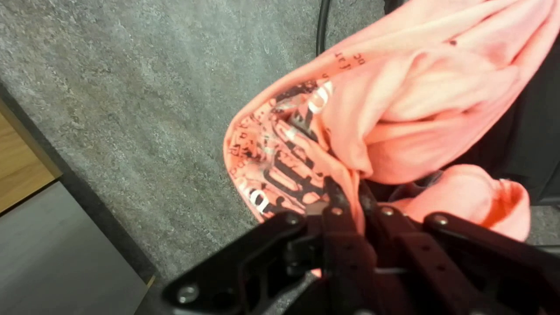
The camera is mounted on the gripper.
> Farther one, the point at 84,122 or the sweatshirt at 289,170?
the point at 84,122
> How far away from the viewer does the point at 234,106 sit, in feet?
4.1 feet
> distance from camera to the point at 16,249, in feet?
3.6 feet
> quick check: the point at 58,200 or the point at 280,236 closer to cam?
the point at 280,236
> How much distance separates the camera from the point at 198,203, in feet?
4.7 feet
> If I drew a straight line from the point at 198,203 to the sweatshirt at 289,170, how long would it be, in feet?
4.4 feet
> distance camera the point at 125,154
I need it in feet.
4.5 feet
